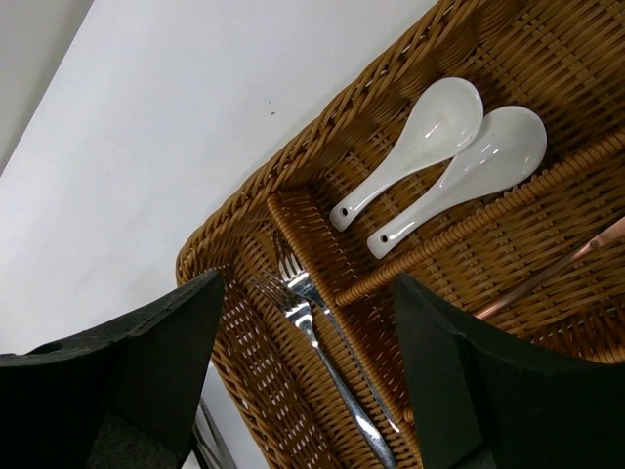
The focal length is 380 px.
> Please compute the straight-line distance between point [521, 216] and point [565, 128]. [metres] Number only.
0.056
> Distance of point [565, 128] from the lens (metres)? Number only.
0.218
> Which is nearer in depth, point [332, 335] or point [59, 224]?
point [332, 335]
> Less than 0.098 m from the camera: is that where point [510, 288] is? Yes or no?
No.
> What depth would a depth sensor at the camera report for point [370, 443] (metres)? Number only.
0.309
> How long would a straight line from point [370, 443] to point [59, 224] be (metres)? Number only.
0.486
